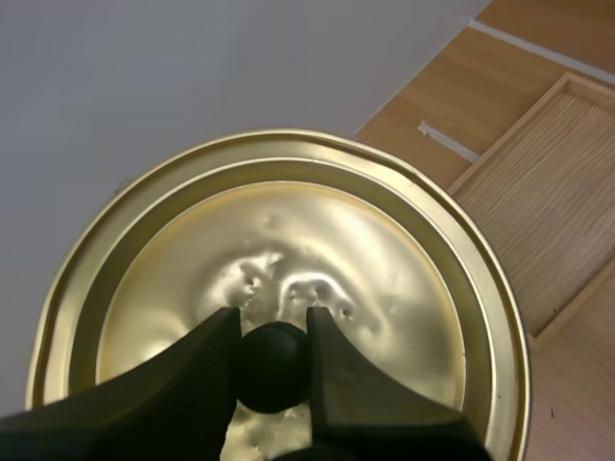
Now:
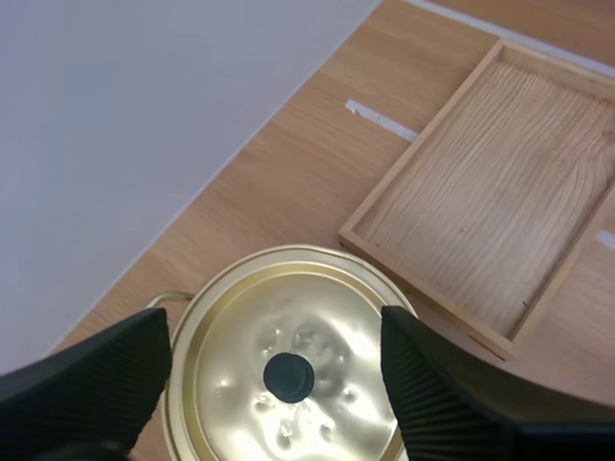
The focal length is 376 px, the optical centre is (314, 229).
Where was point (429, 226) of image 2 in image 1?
hidden
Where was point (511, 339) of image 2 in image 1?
[536, 336]
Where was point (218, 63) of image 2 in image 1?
[317, 97]
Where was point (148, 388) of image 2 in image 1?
on the gripper
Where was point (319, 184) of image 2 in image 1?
hidden
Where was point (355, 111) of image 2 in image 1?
[425, 133]
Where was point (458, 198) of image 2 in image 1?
[508, 215]
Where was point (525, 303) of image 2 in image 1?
[555, 309]
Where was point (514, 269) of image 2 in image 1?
[549, 280]
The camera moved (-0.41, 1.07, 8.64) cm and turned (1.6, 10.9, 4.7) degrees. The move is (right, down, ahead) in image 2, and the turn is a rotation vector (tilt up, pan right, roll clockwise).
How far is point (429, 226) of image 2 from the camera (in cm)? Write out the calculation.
In image 1: hidden, so can't triangulate
Depth ≈ 31.9 cm
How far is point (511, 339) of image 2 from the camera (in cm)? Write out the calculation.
In image 1: (536, 336)
Lens distortion: small
Without the rotation = (536, 336) rotated by (-1.6, -10.9, -4.7) degrees = (457, 323)
Disparity in x = 457 - 511 = -54 px
Pixels from centre = 457 - 314 = 143 px
Depth = (focal length · move right - pixels from centre · move ahead) / disparity = (376 · (-0.41) - 143 · 8.64) / (-54) = (-154.16 - 1235.52) / (-54) = -1389.68 / (-54) = 25.7 cm
